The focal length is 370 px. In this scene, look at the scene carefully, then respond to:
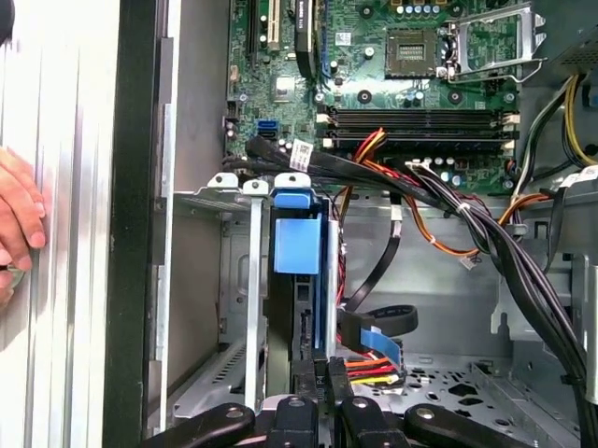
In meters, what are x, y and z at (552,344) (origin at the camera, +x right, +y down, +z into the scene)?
(0.134, 0.062, 0.193)

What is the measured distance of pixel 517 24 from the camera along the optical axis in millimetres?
290

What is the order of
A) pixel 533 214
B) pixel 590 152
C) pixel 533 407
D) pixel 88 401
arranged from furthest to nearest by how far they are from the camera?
pixel 88 401
pixel 590 152
pixel 533 214
pixel 533 407

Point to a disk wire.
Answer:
(375,372)

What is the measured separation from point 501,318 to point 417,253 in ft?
0.279

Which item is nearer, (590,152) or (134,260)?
(134,260)

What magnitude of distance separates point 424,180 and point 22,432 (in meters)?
0.437

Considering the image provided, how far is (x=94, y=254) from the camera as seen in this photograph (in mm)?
355

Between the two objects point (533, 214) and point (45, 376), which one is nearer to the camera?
point (533, 214)

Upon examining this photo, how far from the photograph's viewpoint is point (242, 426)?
0.102 meters

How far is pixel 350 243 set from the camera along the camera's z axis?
330 mm

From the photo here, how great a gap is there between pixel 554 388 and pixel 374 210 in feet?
0.592

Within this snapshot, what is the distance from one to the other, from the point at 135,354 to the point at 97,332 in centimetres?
22.6

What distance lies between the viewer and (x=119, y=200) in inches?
6.63

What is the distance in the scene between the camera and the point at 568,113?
28.1cm

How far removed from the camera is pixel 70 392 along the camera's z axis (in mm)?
355

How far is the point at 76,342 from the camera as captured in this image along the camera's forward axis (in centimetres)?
35.6

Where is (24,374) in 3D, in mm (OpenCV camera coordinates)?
(-267, 144, 360)
